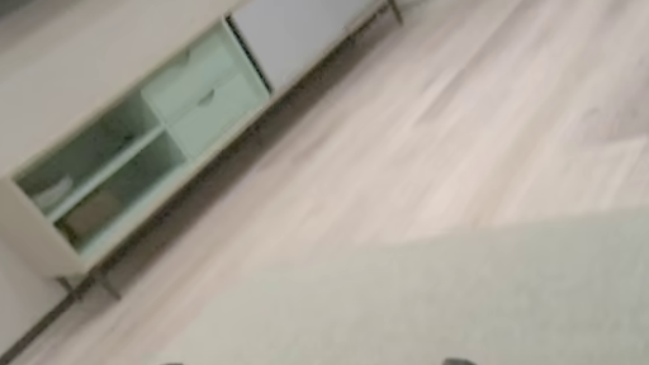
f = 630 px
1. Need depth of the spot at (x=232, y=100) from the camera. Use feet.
About 7.8 feet from the camera.
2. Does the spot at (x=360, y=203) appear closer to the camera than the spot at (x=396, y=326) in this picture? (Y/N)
N.
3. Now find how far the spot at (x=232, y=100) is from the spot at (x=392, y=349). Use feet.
Estimated: 6.9 feet.
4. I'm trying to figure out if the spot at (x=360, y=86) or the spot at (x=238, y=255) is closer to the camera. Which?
Looks like the spot at (x=238, y=255).
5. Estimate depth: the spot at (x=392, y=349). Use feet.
It's 1.2 feet away.
